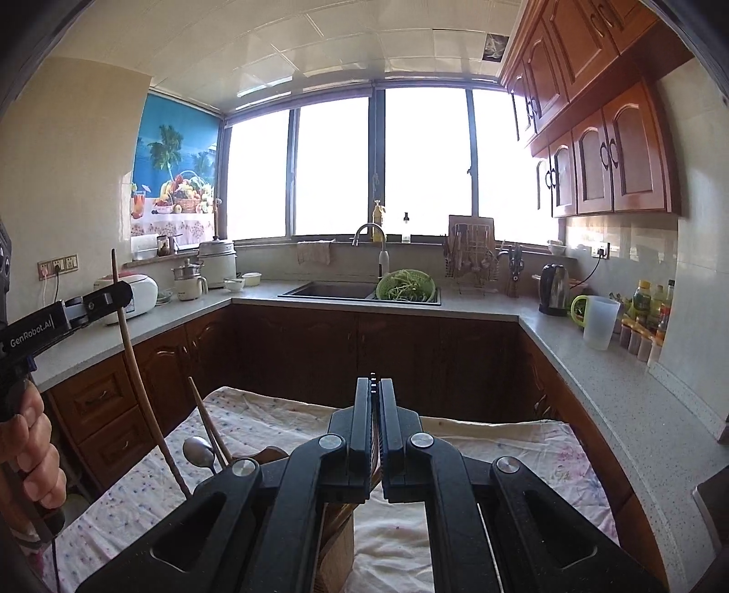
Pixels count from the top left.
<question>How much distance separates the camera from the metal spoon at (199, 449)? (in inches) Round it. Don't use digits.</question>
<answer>Nine inches.</answer>
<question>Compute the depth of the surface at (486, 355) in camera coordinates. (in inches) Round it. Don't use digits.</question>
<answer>Forty-five inches.</answer>
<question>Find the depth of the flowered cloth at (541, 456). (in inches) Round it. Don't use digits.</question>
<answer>Fifteen inches.</answer>
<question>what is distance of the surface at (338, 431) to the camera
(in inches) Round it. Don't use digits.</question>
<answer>Three inches.</answer>
